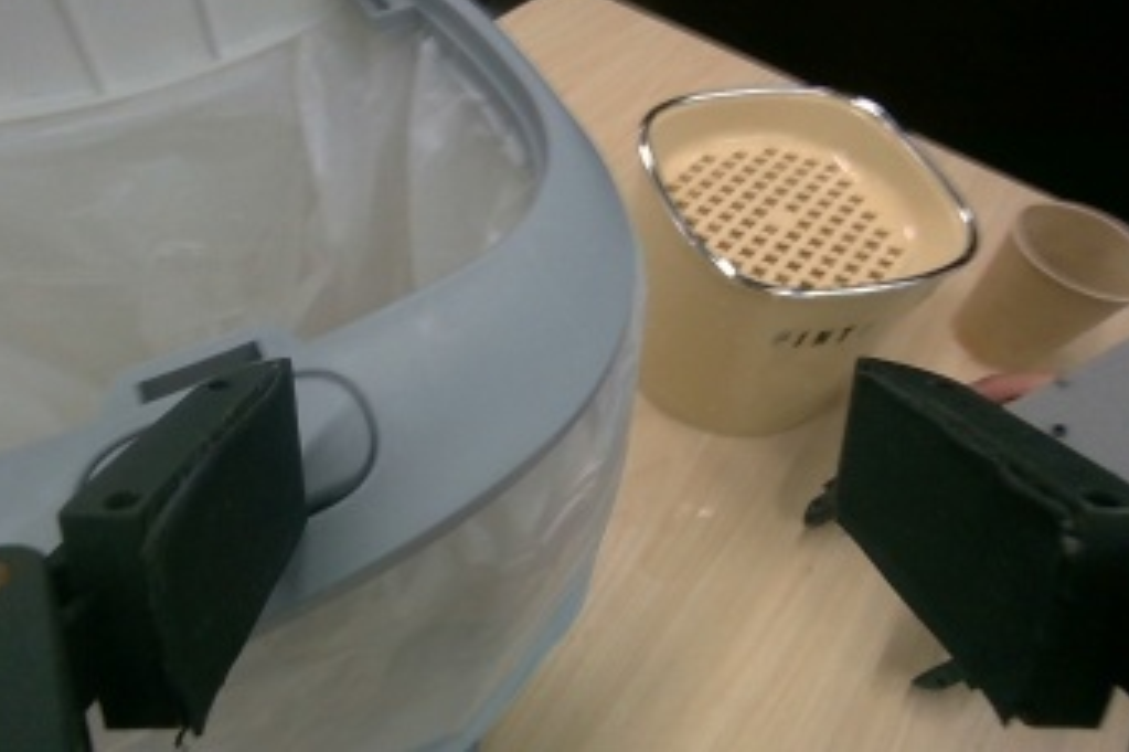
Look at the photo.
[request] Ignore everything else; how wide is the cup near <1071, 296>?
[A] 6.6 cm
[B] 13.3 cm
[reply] [A]
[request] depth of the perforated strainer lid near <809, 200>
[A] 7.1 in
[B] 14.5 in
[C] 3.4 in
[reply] [B]
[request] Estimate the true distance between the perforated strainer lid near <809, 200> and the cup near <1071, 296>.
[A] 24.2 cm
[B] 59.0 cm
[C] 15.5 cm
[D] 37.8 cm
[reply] [C]
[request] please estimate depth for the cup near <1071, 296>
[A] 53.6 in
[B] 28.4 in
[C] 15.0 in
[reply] [C]
